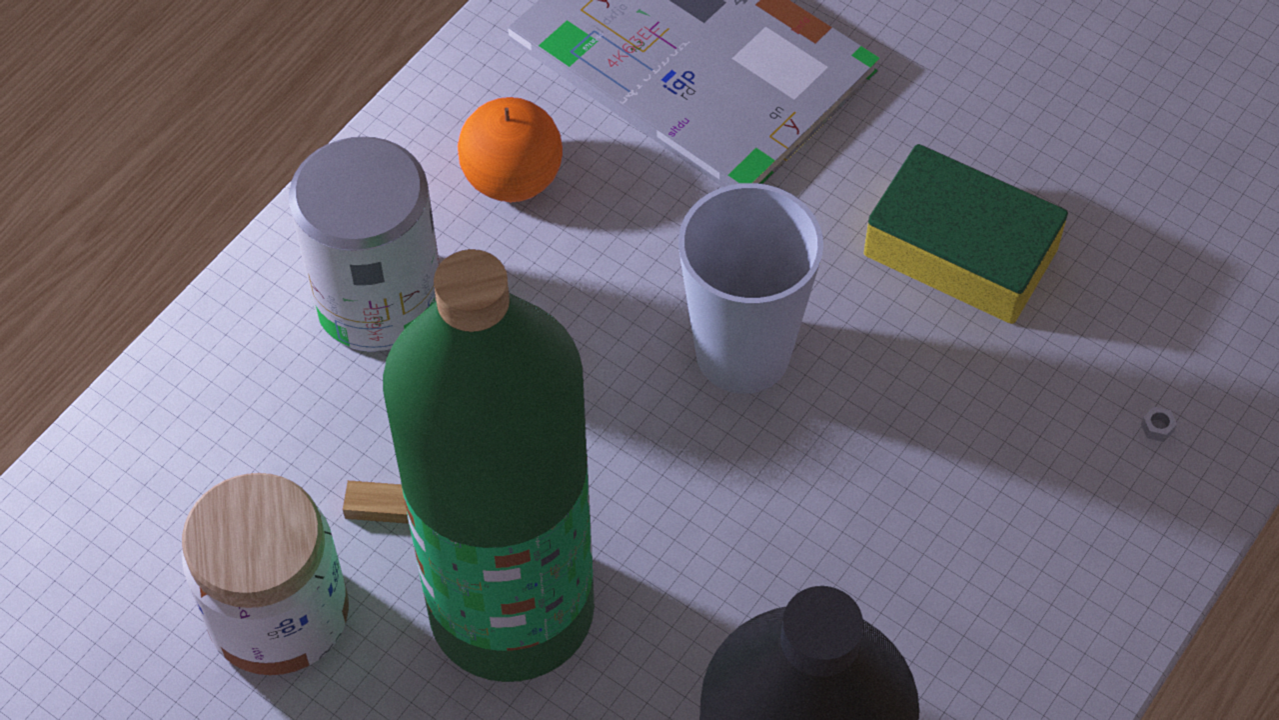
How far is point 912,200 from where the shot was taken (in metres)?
1.25

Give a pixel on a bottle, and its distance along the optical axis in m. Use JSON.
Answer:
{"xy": [494, 472], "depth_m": 0.950}

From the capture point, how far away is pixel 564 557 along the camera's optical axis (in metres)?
1.05

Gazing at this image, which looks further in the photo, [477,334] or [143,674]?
[143,674]

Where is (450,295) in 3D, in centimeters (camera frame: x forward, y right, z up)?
(89.6, -7.7, 2.6)

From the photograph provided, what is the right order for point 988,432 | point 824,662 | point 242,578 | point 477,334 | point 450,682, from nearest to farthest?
point 824,662 < point 477,334 < point 242,578 < point 450,682 < point 988,432

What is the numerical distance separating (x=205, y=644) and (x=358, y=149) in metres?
0.27

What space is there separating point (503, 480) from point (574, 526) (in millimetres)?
89

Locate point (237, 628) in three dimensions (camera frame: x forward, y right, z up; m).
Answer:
(1.092, -0.199, -0.133)

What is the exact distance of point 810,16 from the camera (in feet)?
4.45

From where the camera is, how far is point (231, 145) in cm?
235.1

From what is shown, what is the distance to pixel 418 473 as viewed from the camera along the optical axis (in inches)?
38.29

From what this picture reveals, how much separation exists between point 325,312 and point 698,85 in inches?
10.72

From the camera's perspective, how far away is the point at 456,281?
0.90m

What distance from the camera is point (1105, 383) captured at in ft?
4.05

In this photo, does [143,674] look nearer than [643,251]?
Yes

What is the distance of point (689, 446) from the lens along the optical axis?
121.5 centimetres

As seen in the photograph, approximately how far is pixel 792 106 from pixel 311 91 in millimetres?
1165

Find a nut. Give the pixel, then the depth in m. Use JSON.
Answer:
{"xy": [1160, 416], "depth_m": 1.219}
